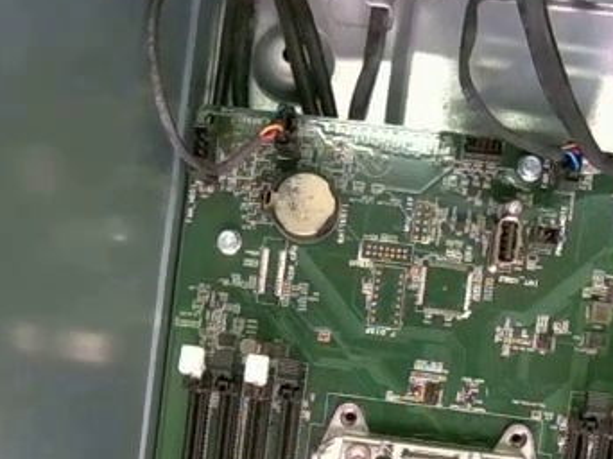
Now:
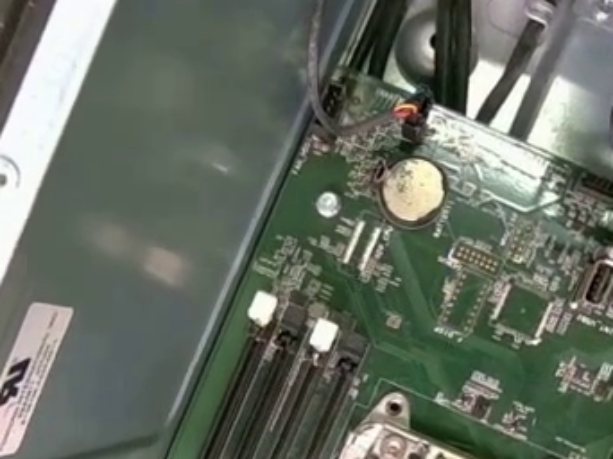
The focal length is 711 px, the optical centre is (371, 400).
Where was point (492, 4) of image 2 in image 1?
[332, 3]
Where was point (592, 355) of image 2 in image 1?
[524, 312]
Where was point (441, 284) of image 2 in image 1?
[359, 286]
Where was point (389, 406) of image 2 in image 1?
[344, 417]
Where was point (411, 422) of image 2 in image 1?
[369, 426]
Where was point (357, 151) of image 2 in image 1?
[242, 183]
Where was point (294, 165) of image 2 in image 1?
[186, 214]
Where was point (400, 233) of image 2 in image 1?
[306, 250]
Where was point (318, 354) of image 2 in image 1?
[258, 388]
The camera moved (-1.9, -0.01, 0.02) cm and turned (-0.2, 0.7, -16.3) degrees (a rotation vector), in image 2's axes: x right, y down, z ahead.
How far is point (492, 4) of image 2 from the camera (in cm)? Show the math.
In image 1: (332, 3)
Lens distortion: small
Corrected for the turn = (332, 3) rotated by (0.2, -0.7, 16.3) degrees = (437, 4)
Shift in x = 437 - 492 = -55 px
Pixels from centre = 437 - 371 = 66 px
Depth = (focal length · move right - pixels from centre · move ahead) / shift = (711 · (-1.9) - 66 · 0.02) / (-55) = (-1350.9 - 1.32) / (-55) = -1352.22 / (-55) = 24.6 cm
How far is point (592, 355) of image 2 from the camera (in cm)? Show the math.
In image 1: (524, 312)
Lens distortion: small
Corrected for the turn = (524, 312) rotated by (0.2, -0.7, 16.3) degrees = (534, 355)
Shift in x = 534 - 592 = -58 px
Pixels from centre = 534 - 371 = 163 px
Depth = (focal length · move right - pixels from centre · move ahead) / shift = (711 · (-1.9) - 163 · 0.02) / (-58) = (-1350.9 - 3.26) / (-58) = -1354.16 / (-58) = 23.3 cm
